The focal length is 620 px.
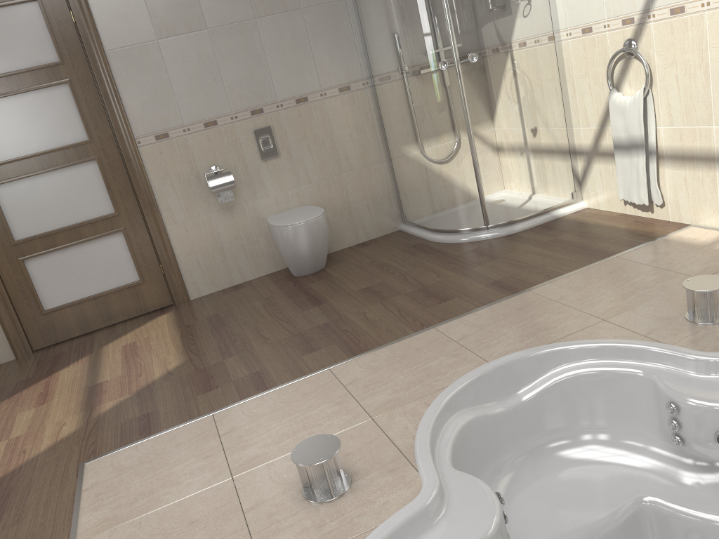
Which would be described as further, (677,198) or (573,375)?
(677,198)

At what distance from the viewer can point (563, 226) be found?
3645 mm

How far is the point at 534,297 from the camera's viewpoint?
278 centimetres

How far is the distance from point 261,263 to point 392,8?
5.86 feet

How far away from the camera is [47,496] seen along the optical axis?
217 centimetres

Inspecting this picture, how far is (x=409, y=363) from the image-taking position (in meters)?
2.47

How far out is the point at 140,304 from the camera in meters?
3.95

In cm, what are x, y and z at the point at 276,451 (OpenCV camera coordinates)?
(-28, 61, 209)

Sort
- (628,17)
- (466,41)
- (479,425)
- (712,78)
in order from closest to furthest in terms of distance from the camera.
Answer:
(479,425), (712,78), (628,17), (466,41)

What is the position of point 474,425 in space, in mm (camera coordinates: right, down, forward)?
(396, 539, 2146)

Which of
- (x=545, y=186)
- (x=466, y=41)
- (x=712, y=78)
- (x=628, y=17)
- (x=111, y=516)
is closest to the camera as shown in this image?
(x=111, y=516)

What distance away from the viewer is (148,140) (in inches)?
148

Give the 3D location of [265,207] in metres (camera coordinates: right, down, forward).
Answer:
(-0.62, -0.41, 4.09)

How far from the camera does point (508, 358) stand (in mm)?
2277

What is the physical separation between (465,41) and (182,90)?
5.58ft

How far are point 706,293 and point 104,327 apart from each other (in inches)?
131

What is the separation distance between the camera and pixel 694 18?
9.12ft

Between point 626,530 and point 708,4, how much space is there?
220cm

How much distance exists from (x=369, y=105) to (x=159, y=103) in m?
1.36

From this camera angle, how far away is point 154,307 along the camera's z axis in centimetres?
399

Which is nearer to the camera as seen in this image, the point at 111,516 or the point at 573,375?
the point at 111,516

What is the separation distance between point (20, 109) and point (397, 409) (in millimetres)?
2828

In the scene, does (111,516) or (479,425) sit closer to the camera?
(111,516)
